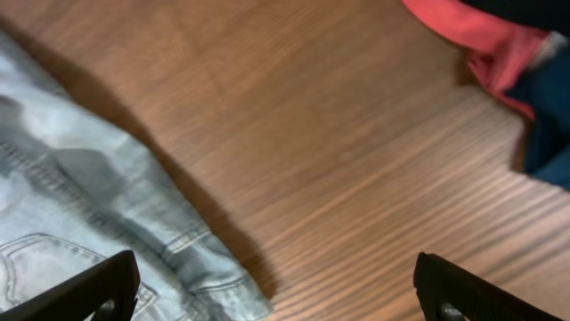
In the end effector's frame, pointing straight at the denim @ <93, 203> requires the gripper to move down.
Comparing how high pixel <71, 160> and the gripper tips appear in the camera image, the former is higher.
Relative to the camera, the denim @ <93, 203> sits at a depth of 245 millimetres.
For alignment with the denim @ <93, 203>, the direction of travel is left.
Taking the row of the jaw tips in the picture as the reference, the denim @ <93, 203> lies above it.
